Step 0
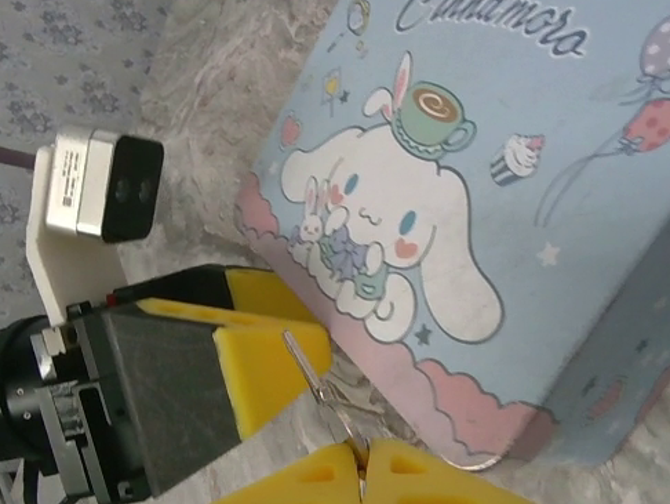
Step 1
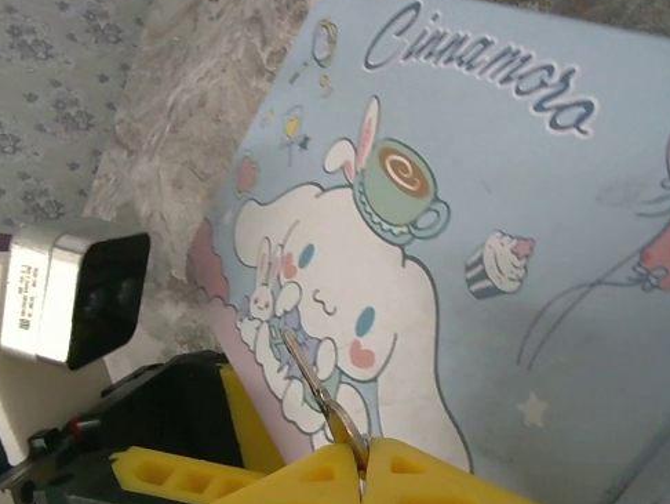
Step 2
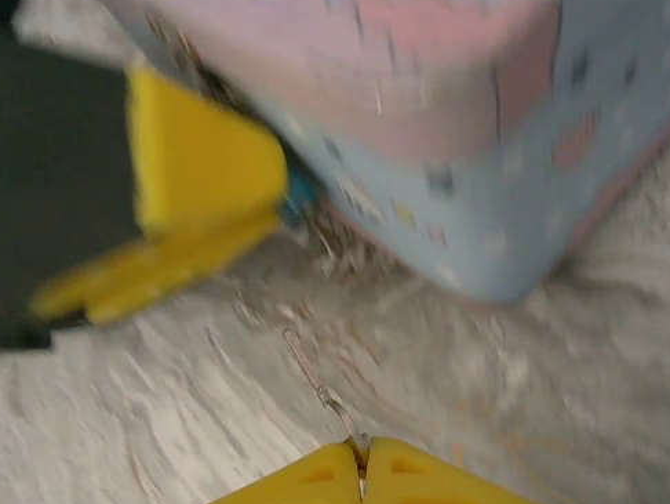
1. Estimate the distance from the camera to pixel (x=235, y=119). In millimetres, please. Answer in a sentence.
It's roughly 125 millimeters from the lens.
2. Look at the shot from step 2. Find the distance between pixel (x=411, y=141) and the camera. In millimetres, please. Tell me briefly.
Close to 84 millimeters.
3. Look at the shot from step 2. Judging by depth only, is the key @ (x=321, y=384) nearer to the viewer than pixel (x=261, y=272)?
Yes
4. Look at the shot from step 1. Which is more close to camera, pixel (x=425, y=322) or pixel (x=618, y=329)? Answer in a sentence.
Pixel (x=618, y=329) is nearer.
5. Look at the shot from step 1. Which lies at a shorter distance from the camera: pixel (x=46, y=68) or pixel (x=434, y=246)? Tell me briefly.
Going with pixel (x=434, y=246).
